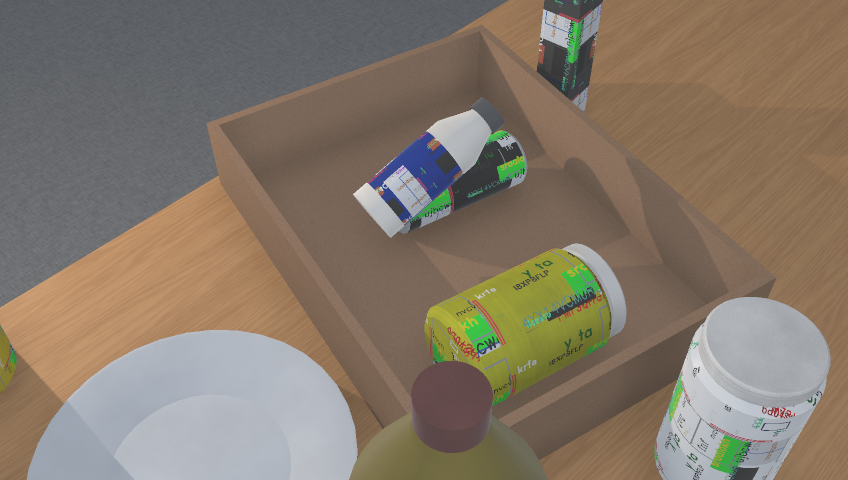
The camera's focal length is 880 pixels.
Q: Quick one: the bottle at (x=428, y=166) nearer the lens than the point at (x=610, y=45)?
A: yes
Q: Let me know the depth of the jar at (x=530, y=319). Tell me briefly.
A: The jar at (x=530, y=319) is at a depth of 63.4 centimeters.
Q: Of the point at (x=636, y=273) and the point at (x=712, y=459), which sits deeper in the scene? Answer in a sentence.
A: Of the pair the point at (x=636, y=273) and the point at (x=712, y=459), the one farther out is the point at (x=636, y=273).
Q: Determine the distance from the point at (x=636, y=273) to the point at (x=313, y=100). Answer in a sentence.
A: The direct distance between the point at (x=636, y=273) and the point at (x=313, y=100) works out to 33.9 centimeters.
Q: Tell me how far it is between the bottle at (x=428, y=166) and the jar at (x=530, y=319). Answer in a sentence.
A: The straight-line distance between the bottle at (x=428, y=166) and the jar at (x=530, y=319) is 16.2 centimeters.
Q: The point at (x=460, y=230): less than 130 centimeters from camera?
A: yes
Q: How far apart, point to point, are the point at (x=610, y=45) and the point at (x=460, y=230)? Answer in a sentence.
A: The direct distance between the point at (x=610, y=45) and the point at (x=460, y=230) works out to 34.4 centimeters.
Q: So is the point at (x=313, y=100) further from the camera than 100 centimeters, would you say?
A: no
